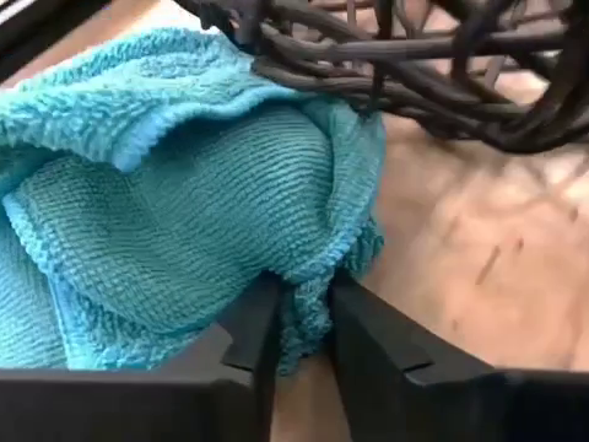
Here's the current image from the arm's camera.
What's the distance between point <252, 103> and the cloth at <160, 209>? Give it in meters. 0.04
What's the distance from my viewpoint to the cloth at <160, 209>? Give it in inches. 4
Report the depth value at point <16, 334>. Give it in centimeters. 10
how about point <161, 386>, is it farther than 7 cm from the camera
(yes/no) no
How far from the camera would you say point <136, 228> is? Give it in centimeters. 10
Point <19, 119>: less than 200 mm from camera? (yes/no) yes
